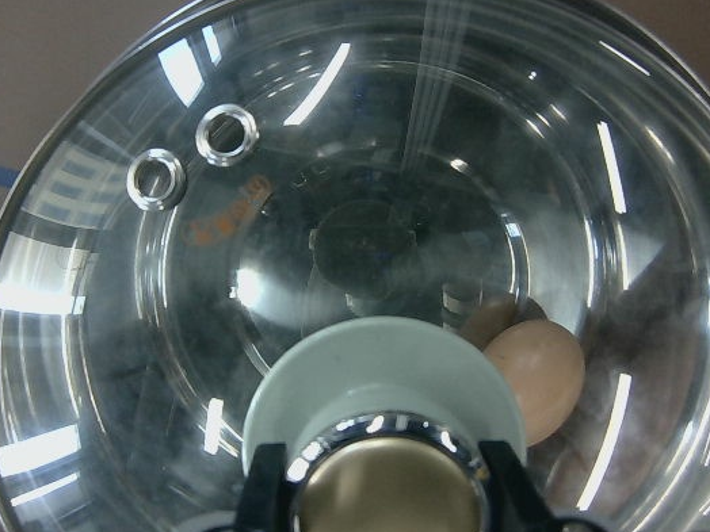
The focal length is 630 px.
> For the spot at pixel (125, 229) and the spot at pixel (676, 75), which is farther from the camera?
The spot at pixel (125, 229)
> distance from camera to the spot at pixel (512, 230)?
Approximately 27.7 cm
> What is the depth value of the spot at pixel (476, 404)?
Approximately 15.5 cm
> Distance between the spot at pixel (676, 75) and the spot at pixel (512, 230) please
Approximately 11.9 cm
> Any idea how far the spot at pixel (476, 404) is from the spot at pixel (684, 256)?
Approximately 9.4 cm
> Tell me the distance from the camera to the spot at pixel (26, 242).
Approximately 18.0 cm
